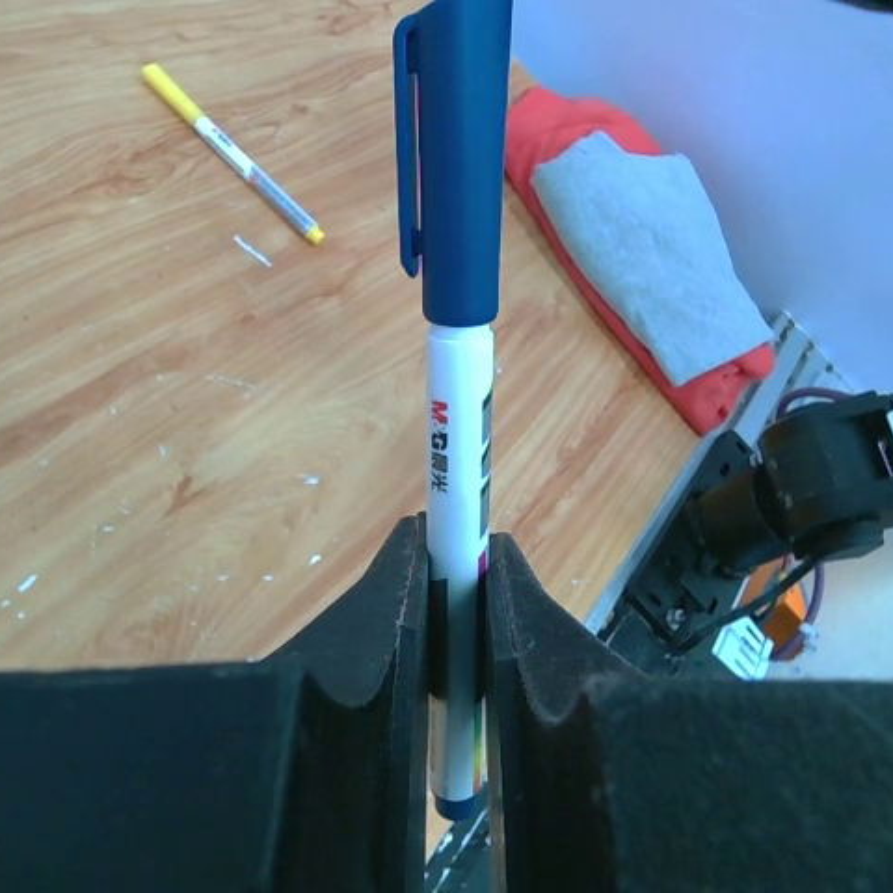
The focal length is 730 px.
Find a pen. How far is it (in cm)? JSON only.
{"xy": [160, 82], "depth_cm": 42.6}
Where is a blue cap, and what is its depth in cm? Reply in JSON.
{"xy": [454, 45], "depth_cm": 8.5}
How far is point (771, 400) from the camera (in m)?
0.64
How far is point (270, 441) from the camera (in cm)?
37.9
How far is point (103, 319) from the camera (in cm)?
35.9
